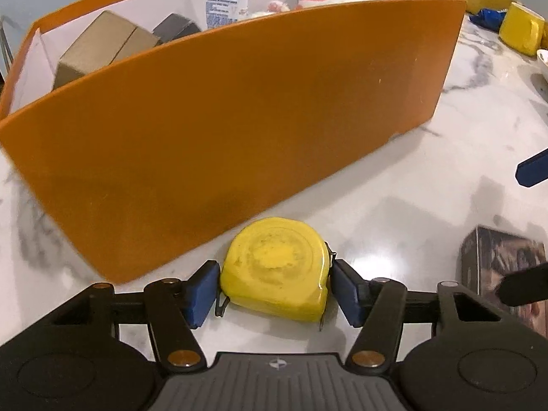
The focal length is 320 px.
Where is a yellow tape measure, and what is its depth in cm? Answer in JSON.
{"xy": [277, 268], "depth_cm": 12.9}
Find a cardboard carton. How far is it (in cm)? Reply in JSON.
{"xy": [105, 45], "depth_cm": 13.1}
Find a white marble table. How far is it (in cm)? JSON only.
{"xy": [424, 180], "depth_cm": 20.0}
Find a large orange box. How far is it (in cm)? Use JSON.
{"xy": [235, 112], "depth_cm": 12.2}
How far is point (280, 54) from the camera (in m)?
0.115
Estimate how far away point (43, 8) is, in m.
0.960
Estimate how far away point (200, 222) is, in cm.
15.3
